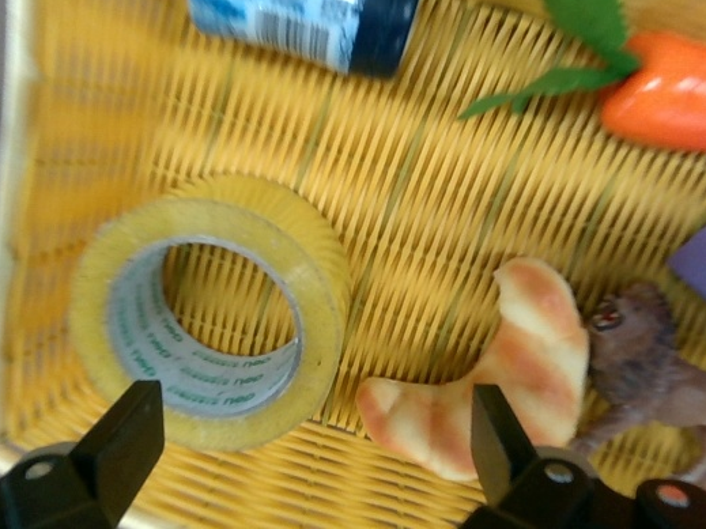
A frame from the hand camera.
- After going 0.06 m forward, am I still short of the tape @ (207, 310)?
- yes
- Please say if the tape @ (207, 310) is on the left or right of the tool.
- For the tape @ (207, 310), it's left.
